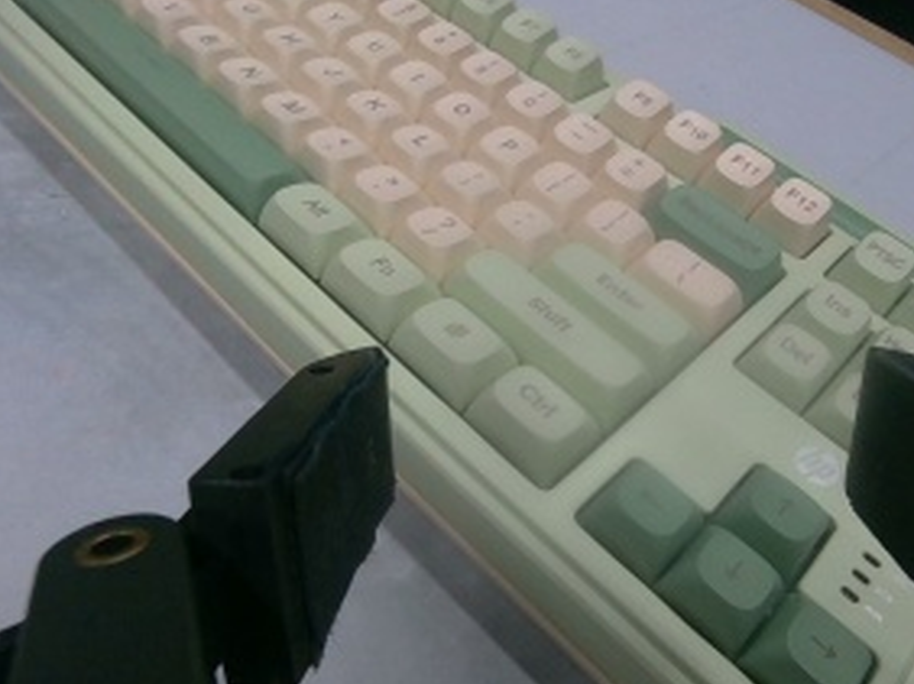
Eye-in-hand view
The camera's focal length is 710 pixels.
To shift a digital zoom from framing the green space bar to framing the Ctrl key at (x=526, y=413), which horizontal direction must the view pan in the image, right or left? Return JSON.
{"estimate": "right"}
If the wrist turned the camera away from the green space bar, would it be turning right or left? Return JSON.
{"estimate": "right"}
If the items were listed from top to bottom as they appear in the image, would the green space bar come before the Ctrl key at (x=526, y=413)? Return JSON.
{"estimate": "yes"}
